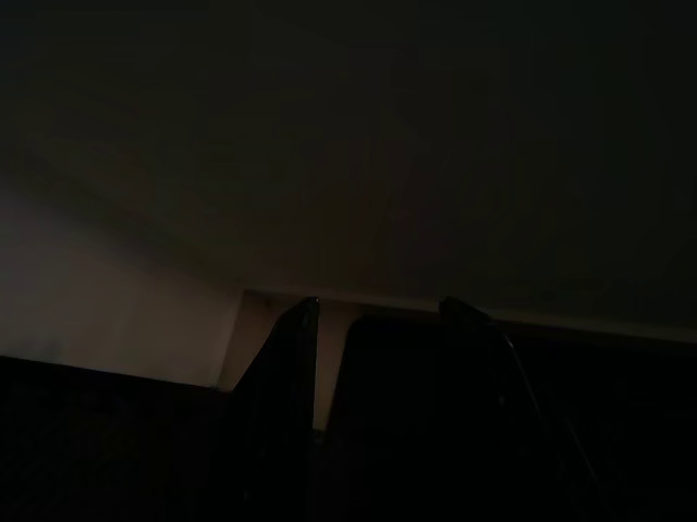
Could you tell me how far apart the spot at pixel (298, 343) and the spot at pixel (307, 398) really are, in centimeters? Around 1.1 centimeters.
Could you tell me how far apart the spot at pixel (223, 349) and the spot at pixel (258, 359) really are, in centimeters? Around 71.9 centimeters.
Could you tell me how far apart the spot at pixel (219, 288) and the spot at pixel (312, 307) really are, in centimeters? Around 68.7 centimeters.
